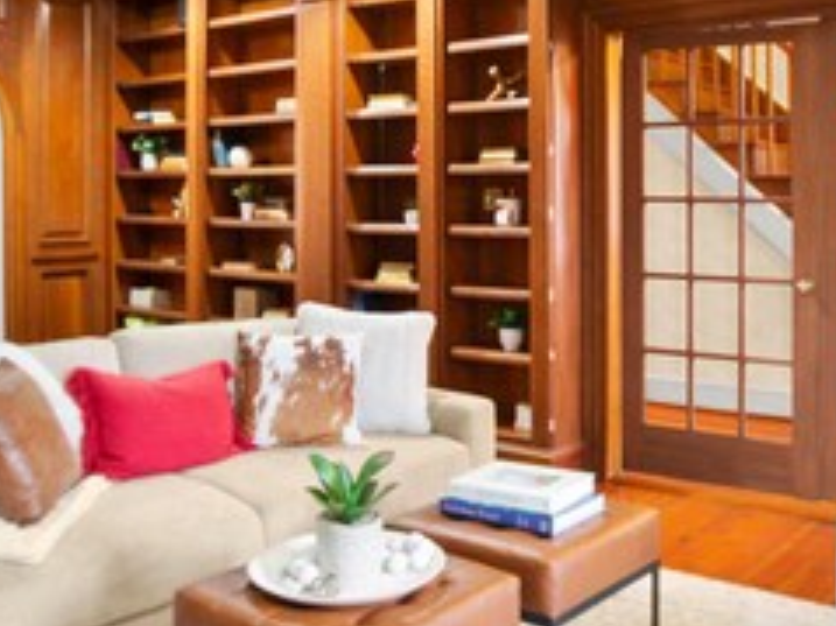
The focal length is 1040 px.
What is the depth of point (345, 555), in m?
2.19
